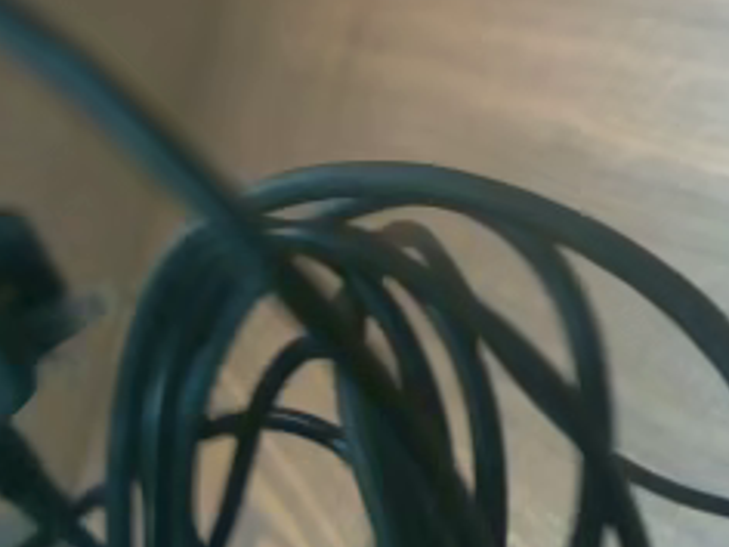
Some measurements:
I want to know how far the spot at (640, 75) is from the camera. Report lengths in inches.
Around 13.4 in
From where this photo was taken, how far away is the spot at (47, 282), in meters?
Around 0.109 m
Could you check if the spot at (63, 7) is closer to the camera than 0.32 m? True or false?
False
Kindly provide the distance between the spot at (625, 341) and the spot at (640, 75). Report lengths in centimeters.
Around 9.3 cm
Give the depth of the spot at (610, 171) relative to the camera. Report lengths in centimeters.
Around 34.4 cm
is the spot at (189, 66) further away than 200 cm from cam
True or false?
False
